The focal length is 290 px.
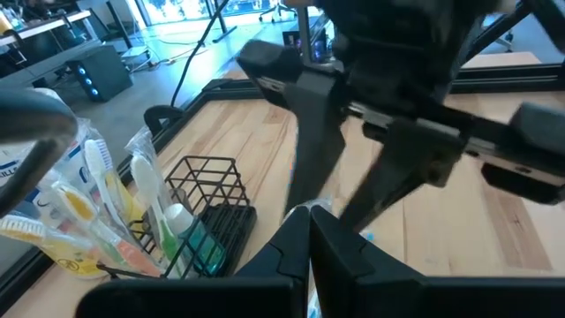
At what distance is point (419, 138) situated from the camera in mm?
120

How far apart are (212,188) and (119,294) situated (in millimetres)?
432

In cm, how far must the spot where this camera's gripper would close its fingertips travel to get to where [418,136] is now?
5.6

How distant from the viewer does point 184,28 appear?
4.562 metres

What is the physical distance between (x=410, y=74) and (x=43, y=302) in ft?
1.501

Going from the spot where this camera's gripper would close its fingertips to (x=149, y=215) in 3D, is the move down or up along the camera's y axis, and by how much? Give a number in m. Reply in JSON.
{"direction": "down", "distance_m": 0.021}

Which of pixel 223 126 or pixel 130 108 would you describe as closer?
pixel 223 126

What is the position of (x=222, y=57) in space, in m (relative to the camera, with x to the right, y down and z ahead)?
(-0.744, -1.243, 3.412)

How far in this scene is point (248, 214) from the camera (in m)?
0.374

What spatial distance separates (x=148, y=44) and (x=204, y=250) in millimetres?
4761

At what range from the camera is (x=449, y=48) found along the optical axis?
0.119m

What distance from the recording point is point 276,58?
0.160 m

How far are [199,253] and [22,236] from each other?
0.460 ft

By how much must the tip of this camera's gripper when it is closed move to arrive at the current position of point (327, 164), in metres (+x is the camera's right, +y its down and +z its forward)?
(0.015, -0.017, 0.054)

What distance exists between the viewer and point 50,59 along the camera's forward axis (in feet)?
9.289

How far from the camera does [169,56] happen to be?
383.6 cm

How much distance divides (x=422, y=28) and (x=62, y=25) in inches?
154.27

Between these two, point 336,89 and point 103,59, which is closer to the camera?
point 336,89

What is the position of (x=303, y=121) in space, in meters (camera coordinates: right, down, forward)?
(0.010, -0.021, 0.152)

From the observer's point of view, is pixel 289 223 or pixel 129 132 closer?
pixel 289 223

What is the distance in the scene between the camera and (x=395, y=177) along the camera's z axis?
0.129 m

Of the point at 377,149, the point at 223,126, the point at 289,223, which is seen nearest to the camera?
the point at 289,223

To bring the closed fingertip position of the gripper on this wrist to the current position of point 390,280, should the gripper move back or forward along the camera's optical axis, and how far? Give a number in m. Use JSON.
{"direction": "back", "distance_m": 0.064}

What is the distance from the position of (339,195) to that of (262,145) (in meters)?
0.189

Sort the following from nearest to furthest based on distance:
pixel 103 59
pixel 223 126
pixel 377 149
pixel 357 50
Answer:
pixel 357 50 < pixel 377 149 < pixel 223 126 < pixel 103 59

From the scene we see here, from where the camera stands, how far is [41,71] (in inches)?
108.96

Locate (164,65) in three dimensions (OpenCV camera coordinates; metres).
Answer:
(-1.566, -1.257, 3.727)
